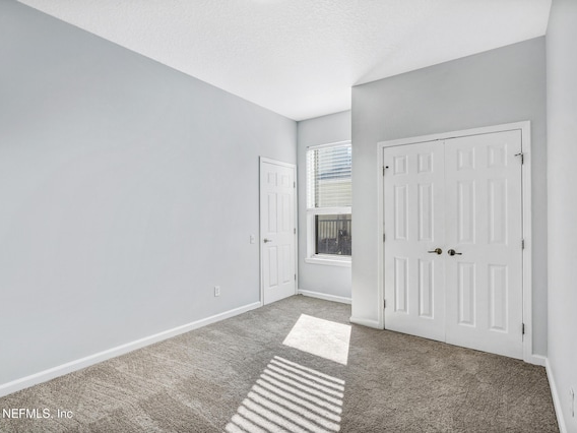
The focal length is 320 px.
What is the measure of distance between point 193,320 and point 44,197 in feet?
6.45

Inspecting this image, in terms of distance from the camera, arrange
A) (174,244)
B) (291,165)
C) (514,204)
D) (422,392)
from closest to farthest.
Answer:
(422,392) < (514,204) < (174,244) < (291,165)

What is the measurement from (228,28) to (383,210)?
2414 millimetres

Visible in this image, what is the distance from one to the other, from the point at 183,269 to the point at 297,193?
7.74 ft

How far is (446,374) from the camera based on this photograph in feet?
8.54

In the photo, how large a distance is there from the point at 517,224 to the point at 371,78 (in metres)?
2.15

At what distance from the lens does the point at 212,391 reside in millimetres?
2360

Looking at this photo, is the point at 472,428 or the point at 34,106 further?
the point at 34,106

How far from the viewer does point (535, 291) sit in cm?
279

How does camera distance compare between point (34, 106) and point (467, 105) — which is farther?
point (467, 105)

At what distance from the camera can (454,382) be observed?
2477 millimetres

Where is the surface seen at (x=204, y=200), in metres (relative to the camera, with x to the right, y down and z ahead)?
(-1.00, -0.19, 3.81)

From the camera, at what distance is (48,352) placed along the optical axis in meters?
2.53

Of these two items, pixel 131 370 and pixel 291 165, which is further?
pixel 291 165

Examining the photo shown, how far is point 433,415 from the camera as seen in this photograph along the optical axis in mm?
2076

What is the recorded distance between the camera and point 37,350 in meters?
2.47

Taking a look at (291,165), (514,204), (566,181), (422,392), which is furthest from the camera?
(291,165)

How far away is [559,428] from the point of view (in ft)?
6.31

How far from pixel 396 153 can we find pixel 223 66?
6.91 feet

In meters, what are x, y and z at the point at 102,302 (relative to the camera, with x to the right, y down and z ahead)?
(-1.68, 0.77, 2.86)

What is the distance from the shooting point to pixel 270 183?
15.7 ft

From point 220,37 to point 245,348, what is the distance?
9.59 ft

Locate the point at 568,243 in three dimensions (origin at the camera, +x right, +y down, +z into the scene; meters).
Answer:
(1.62, 0.16, 1.85)
